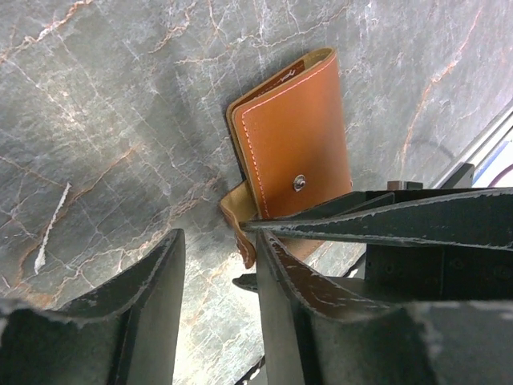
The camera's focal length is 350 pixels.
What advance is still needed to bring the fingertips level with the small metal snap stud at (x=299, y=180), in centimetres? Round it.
To be level with the small metal snap stud at (x=299, y=180), the gripper must still advance 4cm.
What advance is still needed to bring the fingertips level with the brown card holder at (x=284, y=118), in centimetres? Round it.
To be level with the brown card holder at (x=284, y=118), the gripper must still advance 5cm.
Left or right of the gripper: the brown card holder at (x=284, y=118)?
For alignment with the brown card holder at (x=284, y=118), the direction of travel is right.
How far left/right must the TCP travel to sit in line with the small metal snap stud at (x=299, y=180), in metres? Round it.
The left/right gap between the gripper fingers and the small metal snap stud at (x=299, y=180) measures 0.04m right.
